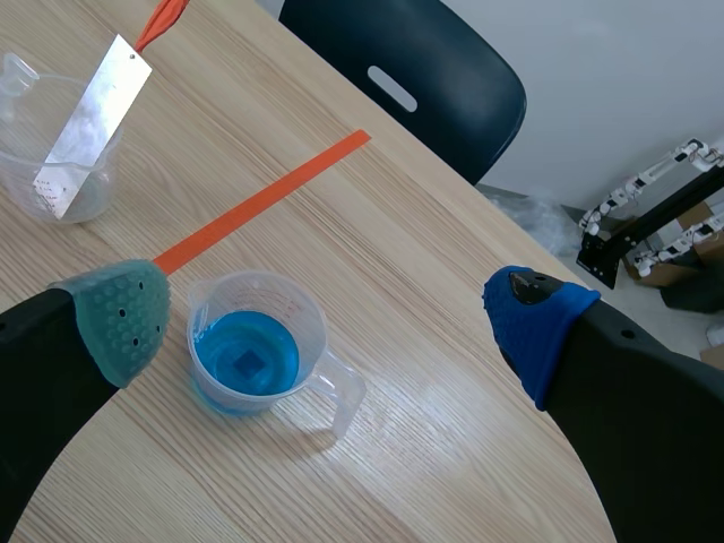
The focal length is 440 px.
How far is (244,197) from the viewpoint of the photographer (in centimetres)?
45.1

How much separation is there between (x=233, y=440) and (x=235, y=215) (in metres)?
0.211

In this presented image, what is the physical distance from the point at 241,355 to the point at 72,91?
24.5 centimetres

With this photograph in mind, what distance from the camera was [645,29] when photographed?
1.176 metres

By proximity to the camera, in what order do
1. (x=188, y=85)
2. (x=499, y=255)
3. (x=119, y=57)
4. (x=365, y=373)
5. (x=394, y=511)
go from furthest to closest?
(x=499, y=255), (x=188, y=85), (x=365, y=373), (x=394, y=511), (x=119, y=57)

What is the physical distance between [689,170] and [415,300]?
1583mm

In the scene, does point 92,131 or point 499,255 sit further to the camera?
point 499,255

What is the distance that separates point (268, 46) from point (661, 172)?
151.6 centimetres

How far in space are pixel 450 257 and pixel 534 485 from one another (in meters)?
0.251

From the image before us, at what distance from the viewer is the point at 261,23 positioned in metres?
0.607

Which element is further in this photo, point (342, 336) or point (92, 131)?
point (342, 336)

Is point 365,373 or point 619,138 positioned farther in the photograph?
point 619,138

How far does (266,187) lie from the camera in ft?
1.536

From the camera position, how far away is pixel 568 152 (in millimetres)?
1553

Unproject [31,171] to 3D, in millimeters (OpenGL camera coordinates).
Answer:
(-234, 68, -303)

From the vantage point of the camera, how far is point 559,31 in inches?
46.15

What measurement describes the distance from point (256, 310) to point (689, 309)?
2251 millimetres

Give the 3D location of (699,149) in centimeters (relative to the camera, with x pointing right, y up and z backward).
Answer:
(110.0, 39.7, -145.3)

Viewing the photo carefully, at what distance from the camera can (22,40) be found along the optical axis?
0.440 metres

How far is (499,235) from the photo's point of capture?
0.574 m

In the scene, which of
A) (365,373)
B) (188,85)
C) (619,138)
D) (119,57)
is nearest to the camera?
(119,57)

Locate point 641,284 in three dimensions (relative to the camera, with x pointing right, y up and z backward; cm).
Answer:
(120.9, -6.8, -194.2)

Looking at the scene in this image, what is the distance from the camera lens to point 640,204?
1.733 metres
